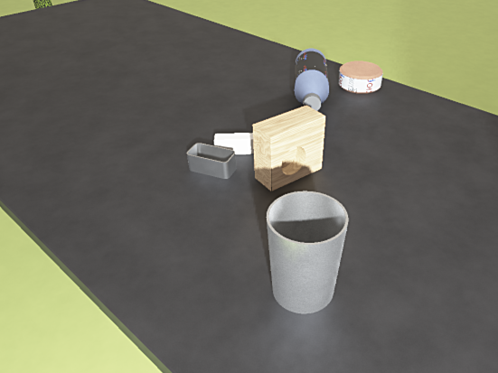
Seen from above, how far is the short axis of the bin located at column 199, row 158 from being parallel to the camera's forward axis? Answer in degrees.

Approx. 24°

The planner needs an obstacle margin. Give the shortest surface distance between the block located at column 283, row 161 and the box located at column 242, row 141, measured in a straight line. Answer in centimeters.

Approx. 4.6 centimetres

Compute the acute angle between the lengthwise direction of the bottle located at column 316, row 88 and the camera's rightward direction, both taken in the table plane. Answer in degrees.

Approx. 85°

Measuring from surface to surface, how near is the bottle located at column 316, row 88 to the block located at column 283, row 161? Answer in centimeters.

Approx. 11.5 centimetres

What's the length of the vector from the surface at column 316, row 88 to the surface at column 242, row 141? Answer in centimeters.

Approx. 18.3 centimetres

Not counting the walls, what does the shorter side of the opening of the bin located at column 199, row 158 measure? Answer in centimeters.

Approx. 3.2 centimetres

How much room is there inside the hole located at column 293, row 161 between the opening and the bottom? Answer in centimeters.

Approx. 2.0 centimetres

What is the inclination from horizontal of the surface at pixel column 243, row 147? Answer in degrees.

Approx. 90°

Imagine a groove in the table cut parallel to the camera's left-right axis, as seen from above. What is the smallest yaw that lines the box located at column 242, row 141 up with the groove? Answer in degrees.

Approx. 0°

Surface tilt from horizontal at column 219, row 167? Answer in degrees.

Approx. 90°

